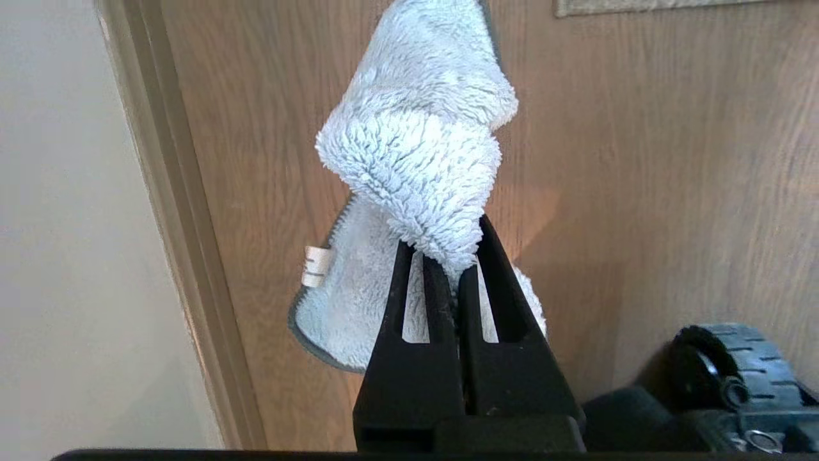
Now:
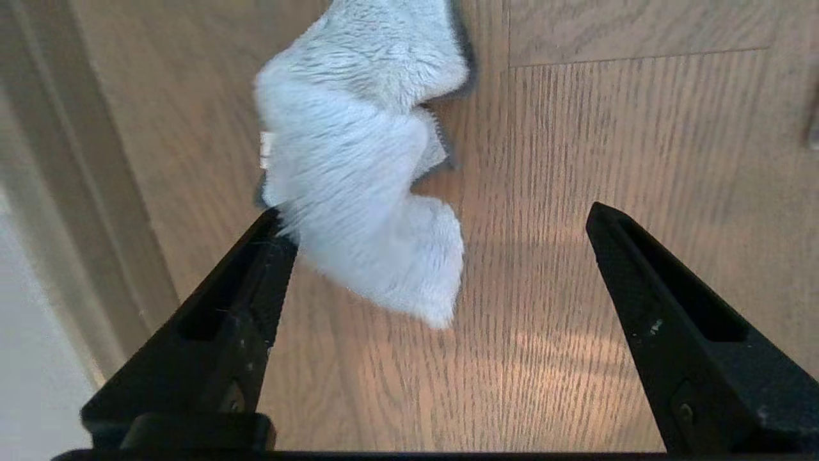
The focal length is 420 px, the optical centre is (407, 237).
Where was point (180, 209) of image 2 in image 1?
[205, 83]
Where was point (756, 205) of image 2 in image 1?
[540, 58]
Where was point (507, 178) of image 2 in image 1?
hidden
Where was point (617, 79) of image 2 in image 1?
out of view
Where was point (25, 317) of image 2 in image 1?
[122, 118]
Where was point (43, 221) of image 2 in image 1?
[132, 66]
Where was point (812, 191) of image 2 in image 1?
[565, 47]
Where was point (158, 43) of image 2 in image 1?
out of view
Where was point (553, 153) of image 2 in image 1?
hidden
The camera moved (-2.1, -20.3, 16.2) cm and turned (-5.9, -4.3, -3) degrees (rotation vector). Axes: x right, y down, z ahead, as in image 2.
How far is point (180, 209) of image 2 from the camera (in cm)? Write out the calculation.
Match in image 1: (205, 83)
Lens distortion: small
With the camera's turn undone = (205, 83) rotated by (5.9, 4.3, 3) degrees = (244, 28)
Disparity in y = 28 - 209 = -181 px
Pixels from centre = 28 - 237 = -209 px
Depth = (focal length * move down - pixels from centre * move ahead) / disparity = (420 * (-20.3) - (-209) * 16.2) / (-181) = (-8526 - (-3385.8)) / (-181) = -5140.2 / (-181) = 28.4 cm
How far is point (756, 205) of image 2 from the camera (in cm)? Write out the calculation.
Match in image 1: (540, 58)
Lens distortion: small
With the camera's turn undone = (540, 58) rotated by (5.9, 4.3, 3) degrees = (595, 7)
Disparity in y = 7 - 205 = -198 px
Pixels from centre = 7 - 237 = -230 px
Depth = (focal length * move down - pixels from centre * move ahead) / disparity = (420 * (-20.3) - (-230) * 16.2) / (-198) = (-8526 - (-3726)) / (-198) = -4800 / (-198) = 24.2 cm
